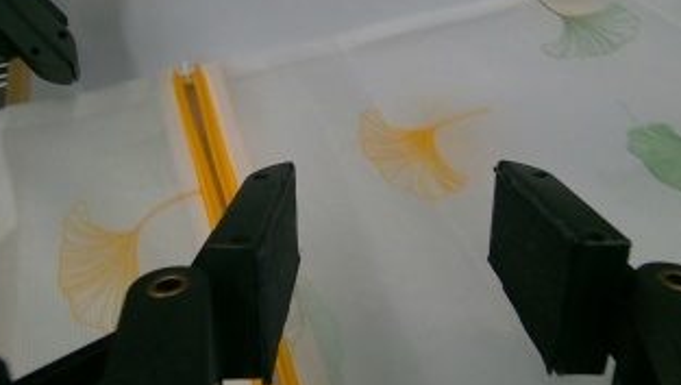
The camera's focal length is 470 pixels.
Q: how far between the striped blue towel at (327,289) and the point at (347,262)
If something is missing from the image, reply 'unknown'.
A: unknown
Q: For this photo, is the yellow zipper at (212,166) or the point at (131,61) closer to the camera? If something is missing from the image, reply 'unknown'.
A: the yellow zipper at (212,166)
